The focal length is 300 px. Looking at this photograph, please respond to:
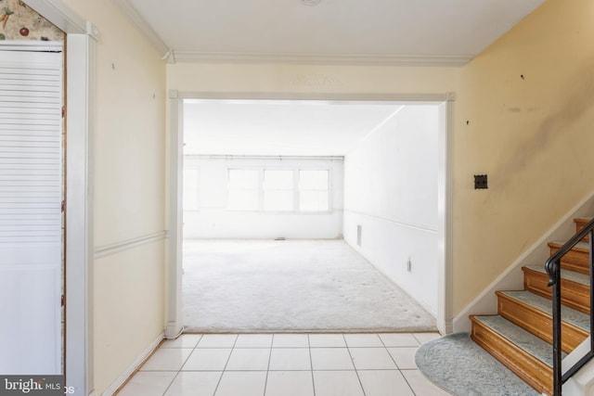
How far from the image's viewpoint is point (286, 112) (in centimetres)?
416

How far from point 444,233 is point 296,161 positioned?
6231 millimetres

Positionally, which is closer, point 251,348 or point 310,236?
point 251,348

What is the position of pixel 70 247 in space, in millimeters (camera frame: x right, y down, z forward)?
(-1174, 254, 1554)

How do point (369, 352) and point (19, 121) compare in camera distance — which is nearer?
point (19, 121)

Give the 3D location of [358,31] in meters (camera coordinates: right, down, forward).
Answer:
(0.45, -1.20, 2.18)

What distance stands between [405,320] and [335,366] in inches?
43.0

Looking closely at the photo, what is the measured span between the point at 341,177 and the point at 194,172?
4.14 m

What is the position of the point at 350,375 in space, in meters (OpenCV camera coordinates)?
(0.37, 1.23, 2.09)

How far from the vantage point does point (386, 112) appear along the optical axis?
4.14 m

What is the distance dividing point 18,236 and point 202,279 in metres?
2.91

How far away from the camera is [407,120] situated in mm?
3781

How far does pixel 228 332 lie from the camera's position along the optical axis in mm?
2727

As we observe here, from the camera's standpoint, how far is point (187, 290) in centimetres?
384

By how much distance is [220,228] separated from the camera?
855 centimetres

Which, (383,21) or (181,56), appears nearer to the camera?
(383,21)

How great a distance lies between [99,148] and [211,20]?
113 centimetres

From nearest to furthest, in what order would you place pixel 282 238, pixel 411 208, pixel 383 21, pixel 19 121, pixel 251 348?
pixel 19 121, pixel 383 21, pixel 251 348, pixel 411 208, pixel 282 238

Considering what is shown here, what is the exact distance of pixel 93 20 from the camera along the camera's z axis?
1641 millimetres

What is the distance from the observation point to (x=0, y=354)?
162 centimetres

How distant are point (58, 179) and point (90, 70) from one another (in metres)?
0.60

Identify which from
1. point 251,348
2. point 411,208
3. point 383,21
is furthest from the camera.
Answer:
point 411,208

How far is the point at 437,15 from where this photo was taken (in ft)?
6.49
